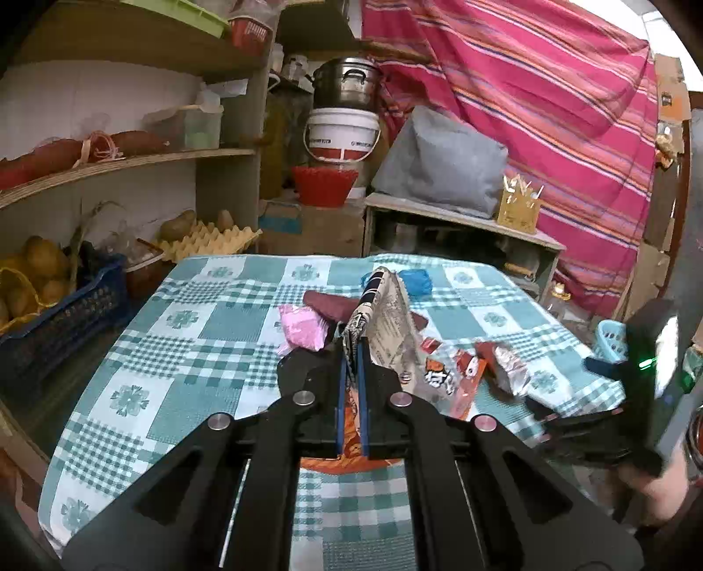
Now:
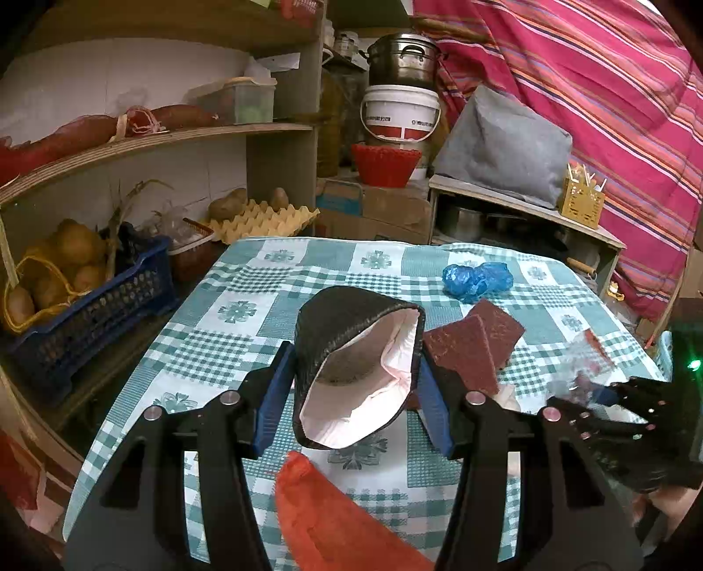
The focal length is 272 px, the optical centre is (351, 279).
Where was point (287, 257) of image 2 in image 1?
[226, 272]
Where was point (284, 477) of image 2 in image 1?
hidden
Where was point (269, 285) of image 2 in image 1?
[210, 297]
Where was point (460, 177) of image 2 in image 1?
[396, 193]
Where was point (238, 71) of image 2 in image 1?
[190, 97]
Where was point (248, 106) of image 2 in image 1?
[196, 132]
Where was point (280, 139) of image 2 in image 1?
[227, 163]
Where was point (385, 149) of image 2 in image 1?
[323, 171]
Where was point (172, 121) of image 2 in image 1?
[129, 147]
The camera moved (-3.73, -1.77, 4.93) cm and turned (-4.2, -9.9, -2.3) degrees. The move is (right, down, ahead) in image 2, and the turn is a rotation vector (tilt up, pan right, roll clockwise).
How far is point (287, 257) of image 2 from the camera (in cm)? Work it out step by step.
Match in image 1: (226, 272)
Lens distortion: too large to triangulate
Estimated depth ≈ 43.3 cm
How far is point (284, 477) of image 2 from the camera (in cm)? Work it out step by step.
Match in image 1: hidden, so can't triangulate
Estimated depth ≈ 13.2 cm
